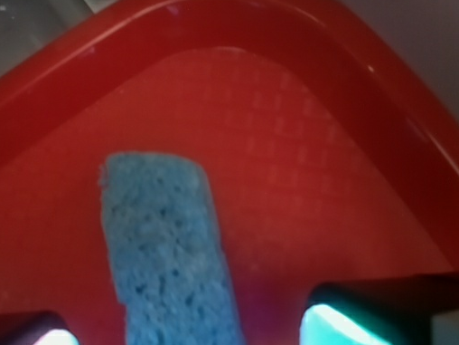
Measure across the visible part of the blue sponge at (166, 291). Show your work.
True span ≈ 2.8 cm
Opposite edges: (119, 299), (230, 281)
Span in pixels = √((230 - 119)² + (299 - 281)²) = 112 px
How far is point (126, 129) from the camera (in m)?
0.101
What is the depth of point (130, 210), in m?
0.076
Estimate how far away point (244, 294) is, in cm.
8.7
